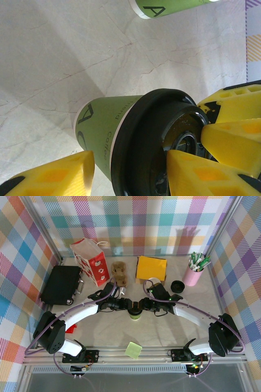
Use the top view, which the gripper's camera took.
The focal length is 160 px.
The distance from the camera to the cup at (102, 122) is one hundred twenty-six millimetres.
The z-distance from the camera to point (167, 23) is two hundred sixty-five millimetres.
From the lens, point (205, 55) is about three hundred fifty-one millimetres away.
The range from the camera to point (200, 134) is one hundred sixteen millimetres.
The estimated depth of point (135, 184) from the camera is eighty-six millimetres.
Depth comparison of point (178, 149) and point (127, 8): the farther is point (127, 8).
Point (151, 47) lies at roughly two hundred forty-five millimetres from the camera.
